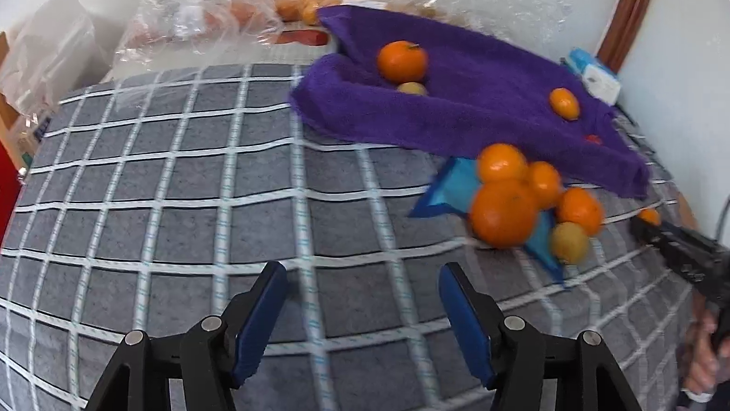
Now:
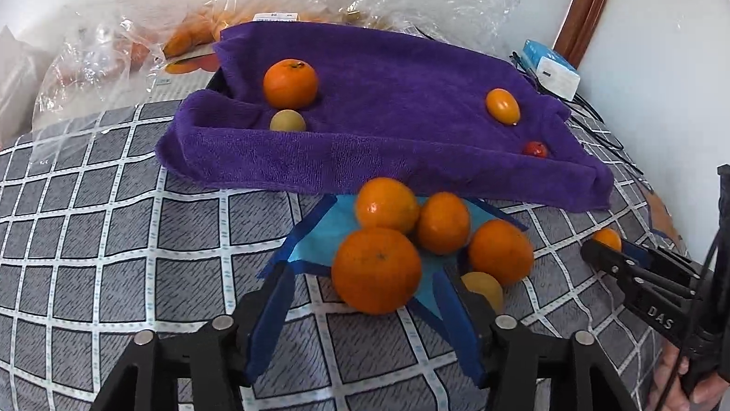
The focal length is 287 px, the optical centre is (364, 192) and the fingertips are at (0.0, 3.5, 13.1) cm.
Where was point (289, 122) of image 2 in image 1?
[419, 91]
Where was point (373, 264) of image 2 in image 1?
[511, 204]
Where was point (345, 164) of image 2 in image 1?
[470, 131]
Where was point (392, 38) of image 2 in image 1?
[471, 35]
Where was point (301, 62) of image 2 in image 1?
[416, 45]
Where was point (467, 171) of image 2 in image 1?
[554, 149]
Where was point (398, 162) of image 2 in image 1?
[505, 135]
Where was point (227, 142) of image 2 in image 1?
[378, 99]
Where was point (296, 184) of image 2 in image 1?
[426, 144]
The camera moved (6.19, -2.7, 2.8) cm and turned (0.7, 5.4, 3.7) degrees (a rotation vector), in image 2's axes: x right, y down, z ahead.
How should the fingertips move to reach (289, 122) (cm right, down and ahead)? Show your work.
In image 1: (419, 91)
Lens distortion: small
With the camera's turn undone = (419, 91) rotated by (-0.7, -5.4, -3.7) degrees = (385, 94)
Shift in x = 385 - 289 = 96 px
Pixels from centre = 385 - 364 = 21 px
Depth = (focal length * move right - pixels from centre * move ahead) / shift = (287 * 6.19 - 21 * 2.8) / 96 = (1776.53 - 58.8) / 96 = 1717.73 / 96 = 17.9 cm
Right of the camera: about -4.9 cm
Down from the camera: about -4.6 cm
From the fingertips = (right, down, depth) - fingertips = (-4.9, -4.6, 17.9) - (0.0, 3.5, 13.1) = (-4.9, -8.1, 4.8) cm
Between the fingers? no
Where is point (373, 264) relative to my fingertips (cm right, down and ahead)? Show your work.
In image 1: (511, 204)
Lens distortion: too large to triangulate
Estimated depth: about 11.6 cm
Right of the camera = (x - centre x) * depth / focal length = (373 - 364) * 11.6 / 287 = 0.4 cm
Down from the camera = (y - centre y) * depth / focal length = (264 - 192) * 11.6 / 287 = 2.9 cm
From the fingertips = (right, down, depth) - fingertips = (0.4, 2.9, 11.6) - (0.0, 3.5, 13.1) = (0.4, -0.6, -1.5) cm
Between the fingers? yes
